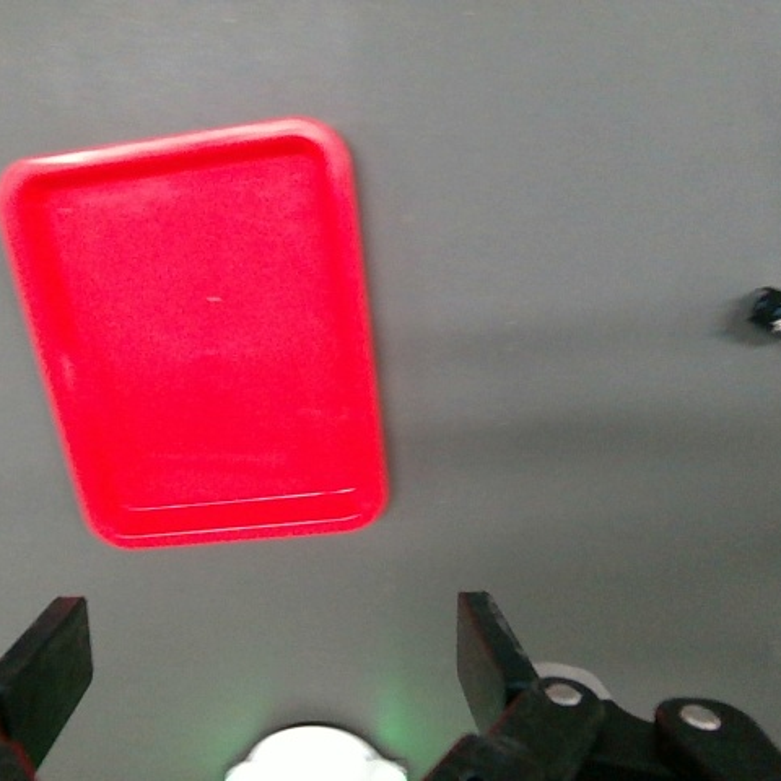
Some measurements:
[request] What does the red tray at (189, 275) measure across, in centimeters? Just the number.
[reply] 27.0
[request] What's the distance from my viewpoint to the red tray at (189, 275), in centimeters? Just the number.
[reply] 50.7
